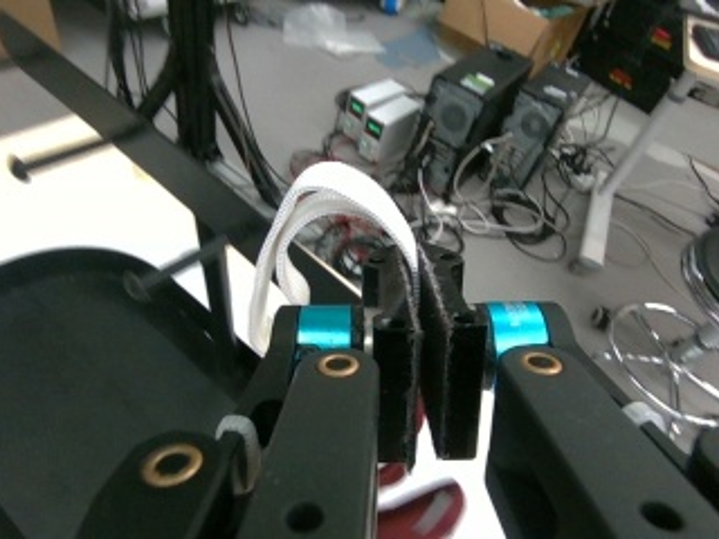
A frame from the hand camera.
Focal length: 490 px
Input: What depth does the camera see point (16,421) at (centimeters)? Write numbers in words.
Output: Twenty-eight centimetres
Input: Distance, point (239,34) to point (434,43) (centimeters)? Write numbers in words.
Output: Ninety-eight centimetres
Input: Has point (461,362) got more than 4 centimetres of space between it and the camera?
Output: Yes
